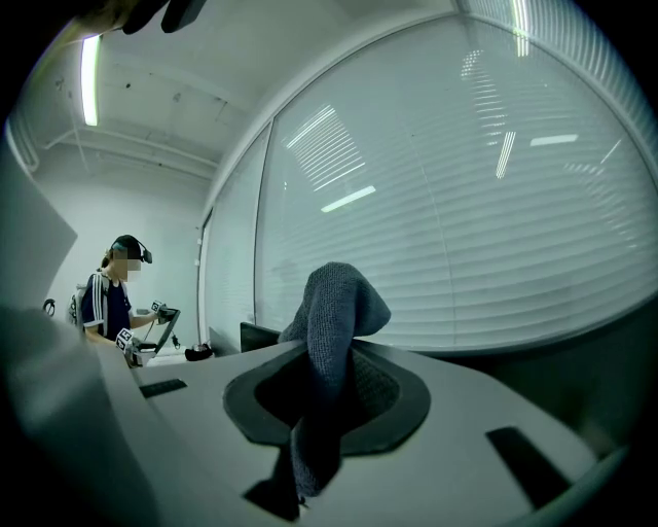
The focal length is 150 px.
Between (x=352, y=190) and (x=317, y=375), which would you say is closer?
(x=317, y=375)

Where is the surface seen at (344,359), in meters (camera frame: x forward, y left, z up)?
(0.086, -0.009, -0.060)

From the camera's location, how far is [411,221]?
273mm

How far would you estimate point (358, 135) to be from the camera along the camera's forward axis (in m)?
0.369

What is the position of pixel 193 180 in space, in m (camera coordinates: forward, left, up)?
(2.119, 2.524, 1.501)

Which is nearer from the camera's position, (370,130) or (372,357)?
(372,357)

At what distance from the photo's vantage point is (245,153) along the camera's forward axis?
1.059 m

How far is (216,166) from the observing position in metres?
2.208

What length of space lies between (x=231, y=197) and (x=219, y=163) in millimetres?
1860

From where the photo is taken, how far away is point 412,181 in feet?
0.899

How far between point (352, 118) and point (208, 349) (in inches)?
68.65

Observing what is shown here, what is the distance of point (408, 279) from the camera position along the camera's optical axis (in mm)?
268

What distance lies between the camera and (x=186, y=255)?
194.4 centimetres

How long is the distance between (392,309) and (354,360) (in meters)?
0.224

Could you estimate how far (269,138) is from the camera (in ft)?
2.479

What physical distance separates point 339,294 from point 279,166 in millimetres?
746
